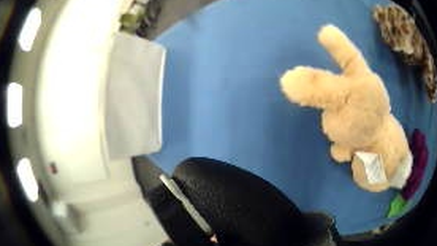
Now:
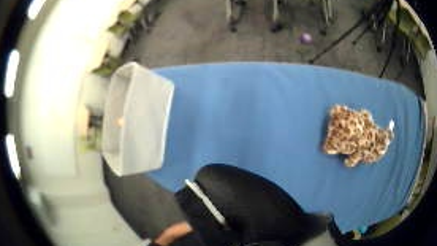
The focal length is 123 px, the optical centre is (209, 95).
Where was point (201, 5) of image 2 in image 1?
out of view
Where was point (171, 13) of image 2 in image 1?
[172, 4]
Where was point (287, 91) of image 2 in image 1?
[305, 9]
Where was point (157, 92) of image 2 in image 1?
[144, 58]
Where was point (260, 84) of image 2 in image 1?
[266, 11]
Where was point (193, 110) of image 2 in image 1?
[189, 70]
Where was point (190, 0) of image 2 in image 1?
out of view
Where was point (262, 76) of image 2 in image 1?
[265, 2]
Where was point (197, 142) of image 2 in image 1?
[197, 109]
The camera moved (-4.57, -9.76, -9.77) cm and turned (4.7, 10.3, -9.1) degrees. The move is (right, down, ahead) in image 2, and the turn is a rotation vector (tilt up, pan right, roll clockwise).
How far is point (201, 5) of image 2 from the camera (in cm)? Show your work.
In image 1: out of view, so can't triangulate
Estimated depth ≈ 166.6 cm
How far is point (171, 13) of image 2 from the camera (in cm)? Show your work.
In image 1: (172, 4)
Lens distortion: too large to triangulate
Estimated depth ≈ 198.7 cm
